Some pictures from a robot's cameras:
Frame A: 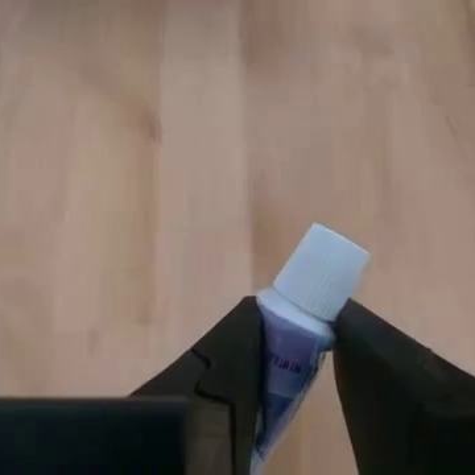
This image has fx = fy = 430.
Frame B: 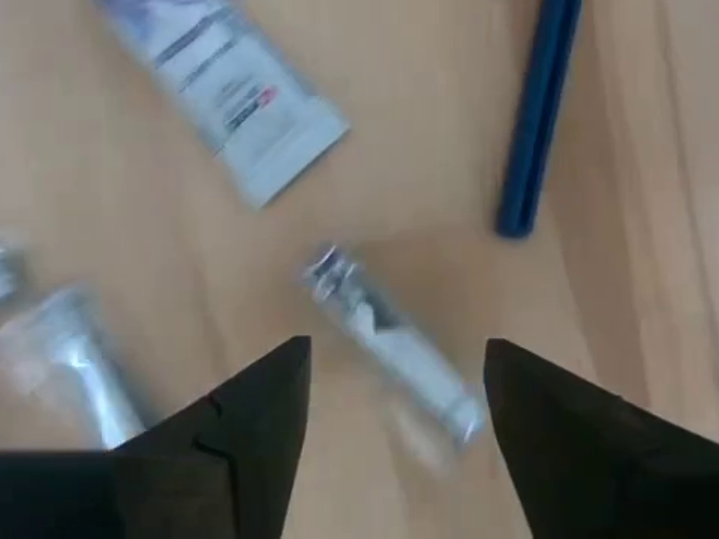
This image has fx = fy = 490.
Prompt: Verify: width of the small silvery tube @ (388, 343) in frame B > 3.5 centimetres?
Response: no

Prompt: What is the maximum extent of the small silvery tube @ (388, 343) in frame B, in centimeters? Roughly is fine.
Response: It's about 8 centimetres long.

